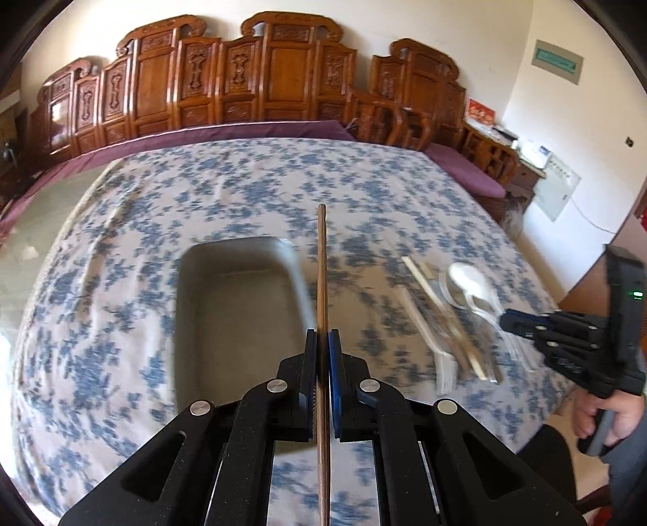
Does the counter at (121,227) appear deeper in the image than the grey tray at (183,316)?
yes
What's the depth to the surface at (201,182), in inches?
16.4 inches
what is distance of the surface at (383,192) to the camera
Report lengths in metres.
0.487 metres
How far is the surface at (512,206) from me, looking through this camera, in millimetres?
1354 millimetres
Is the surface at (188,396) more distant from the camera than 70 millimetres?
yes
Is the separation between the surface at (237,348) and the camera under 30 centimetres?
yes
